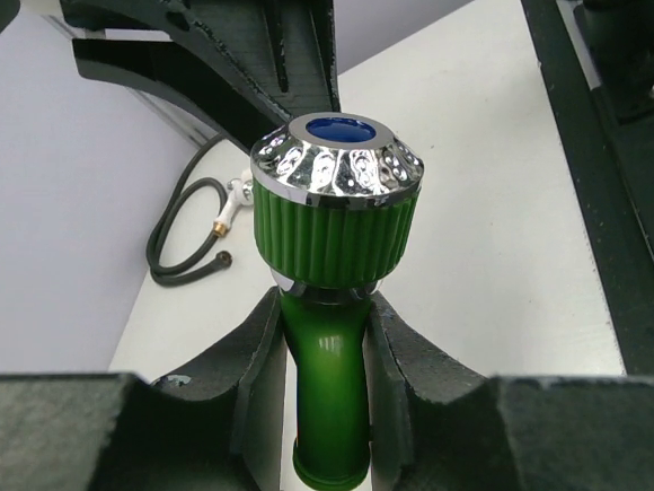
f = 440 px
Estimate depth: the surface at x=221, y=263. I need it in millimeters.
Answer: 647
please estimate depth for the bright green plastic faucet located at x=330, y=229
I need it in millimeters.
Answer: 100
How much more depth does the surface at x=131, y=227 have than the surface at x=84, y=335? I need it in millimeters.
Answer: 121
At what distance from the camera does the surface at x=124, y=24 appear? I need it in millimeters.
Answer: 195
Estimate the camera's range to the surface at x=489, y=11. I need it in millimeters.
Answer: 611
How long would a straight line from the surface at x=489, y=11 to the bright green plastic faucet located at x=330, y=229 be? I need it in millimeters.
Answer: 646
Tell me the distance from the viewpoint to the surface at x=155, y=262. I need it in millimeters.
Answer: 781
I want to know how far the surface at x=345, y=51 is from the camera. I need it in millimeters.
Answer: 779
